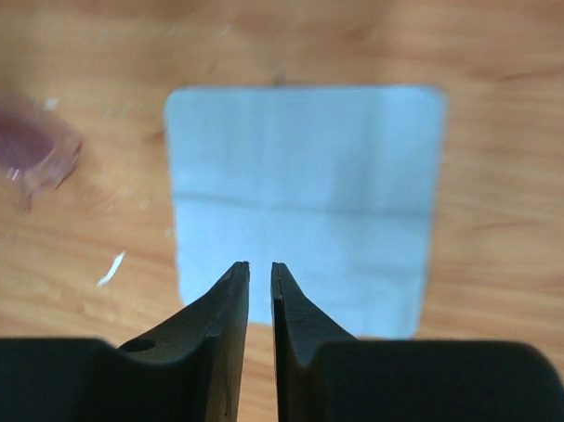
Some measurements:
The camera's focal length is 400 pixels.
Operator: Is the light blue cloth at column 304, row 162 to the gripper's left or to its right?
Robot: Right.
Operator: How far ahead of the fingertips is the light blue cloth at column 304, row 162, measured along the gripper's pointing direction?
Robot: 7.1 cm.
